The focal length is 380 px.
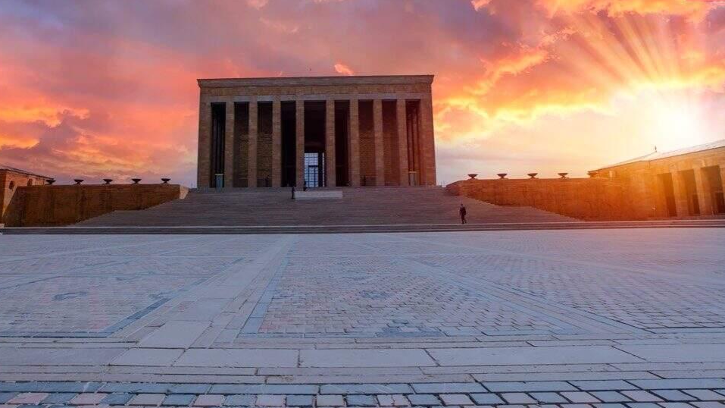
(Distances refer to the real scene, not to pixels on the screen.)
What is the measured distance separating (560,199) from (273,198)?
23.3m

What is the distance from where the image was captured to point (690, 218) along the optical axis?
41891mm

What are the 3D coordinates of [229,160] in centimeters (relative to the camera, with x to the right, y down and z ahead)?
(-1369, -447, 3825)

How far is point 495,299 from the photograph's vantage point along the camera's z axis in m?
4.66

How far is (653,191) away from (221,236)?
4799 cm

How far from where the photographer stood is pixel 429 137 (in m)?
39.6

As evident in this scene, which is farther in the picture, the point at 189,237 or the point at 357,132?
the point at 357,132

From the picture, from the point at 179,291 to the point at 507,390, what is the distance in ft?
13.6

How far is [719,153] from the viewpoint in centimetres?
3952

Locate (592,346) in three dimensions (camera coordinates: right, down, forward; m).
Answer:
(1.74, 1.09, 3.05)

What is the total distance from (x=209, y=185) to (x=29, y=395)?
124ft

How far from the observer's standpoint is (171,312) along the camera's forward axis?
12.5 feet

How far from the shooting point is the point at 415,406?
2082mm

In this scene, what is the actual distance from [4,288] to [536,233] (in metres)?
18.3

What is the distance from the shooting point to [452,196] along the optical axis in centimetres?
3097

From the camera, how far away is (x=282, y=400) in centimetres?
209

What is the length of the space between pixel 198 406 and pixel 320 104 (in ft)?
133

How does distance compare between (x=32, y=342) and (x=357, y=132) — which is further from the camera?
(x=357, y=132)

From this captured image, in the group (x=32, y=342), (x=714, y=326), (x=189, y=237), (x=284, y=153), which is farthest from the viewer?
(x=284, y=153)

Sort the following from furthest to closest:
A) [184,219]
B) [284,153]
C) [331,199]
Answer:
[284,153]
[331,199]
[184,219]

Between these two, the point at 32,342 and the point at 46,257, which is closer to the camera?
the point at 32,342

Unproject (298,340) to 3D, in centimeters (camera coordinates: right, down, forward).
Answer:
(-53, 111, 307)

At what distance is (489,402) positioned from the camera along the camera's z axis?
2.15 m
